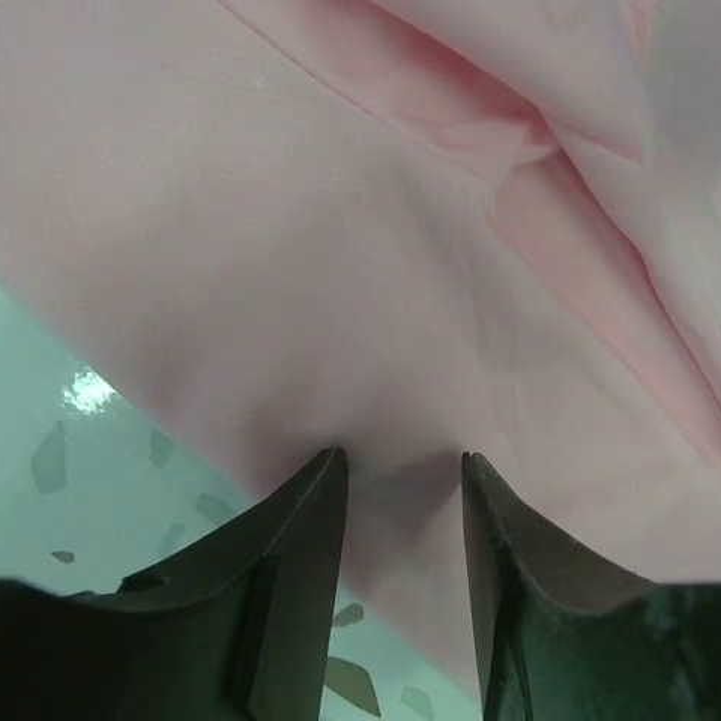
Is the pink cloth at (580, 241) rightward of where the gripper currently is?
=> yes
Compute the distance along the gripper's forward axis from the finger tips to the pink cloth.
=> 5 centimetres
